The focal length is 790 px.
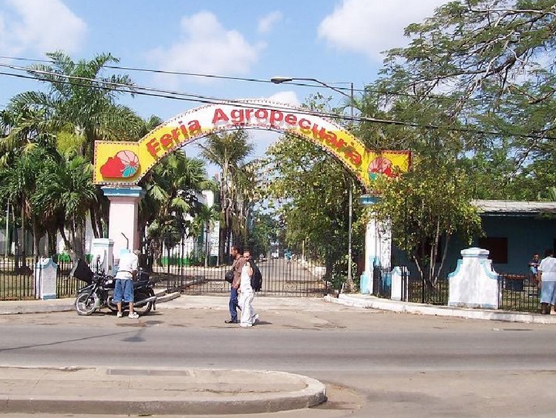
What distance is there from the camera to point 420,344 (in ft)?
49.3

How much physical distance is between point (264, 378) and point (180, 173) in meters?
29.2

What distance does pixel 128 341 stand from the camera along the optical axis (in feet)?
46.4

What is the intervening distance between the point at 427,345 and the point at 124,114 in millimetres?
18533

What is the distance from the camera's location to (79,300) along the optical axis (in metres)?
19.0

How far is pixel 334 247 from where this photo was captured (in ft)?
96.4

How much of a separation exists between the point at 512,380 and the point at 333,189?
19470 mm

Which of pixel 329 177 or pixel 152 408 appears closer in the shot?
pixel 152 408

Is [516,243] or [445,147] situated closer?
[445,147]

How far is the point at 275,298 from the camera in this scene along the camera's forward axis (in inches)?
1076

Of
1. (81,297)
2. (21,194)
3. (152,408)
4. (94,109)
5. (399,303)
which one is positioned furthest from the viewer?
(21,194)

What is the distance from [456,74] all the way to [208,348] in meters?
11.7

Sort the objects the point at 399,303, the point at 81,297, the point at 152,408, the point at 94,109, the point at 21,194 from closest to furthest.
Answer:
the point at 152,408 → the point at 81,297 → the point at 399,303 → the point at 94,109 → the point at 21,194

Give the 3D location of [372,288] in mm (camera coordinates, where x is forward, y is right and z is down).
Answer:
(26610, 3160, 2670)

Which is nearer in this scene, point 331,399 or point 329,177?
point 331,399

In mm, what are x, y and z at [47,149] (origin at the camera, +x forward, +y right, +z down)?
(34015, -10014, -2578)

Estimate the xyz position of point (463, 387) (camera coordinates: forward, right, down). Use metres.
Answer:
(10.43, 2.44, 2.34)

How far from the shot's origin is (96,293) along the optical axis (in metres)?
19.1

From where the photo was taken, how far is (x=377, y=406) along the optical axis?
30.3 ft

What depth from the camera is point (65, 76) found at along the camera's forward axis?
21.9 metres

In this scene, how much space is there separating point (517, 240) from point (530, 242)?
618 millimetres

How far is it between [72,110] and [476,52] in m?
15.5

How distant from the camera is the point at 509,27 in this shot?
20.9 m
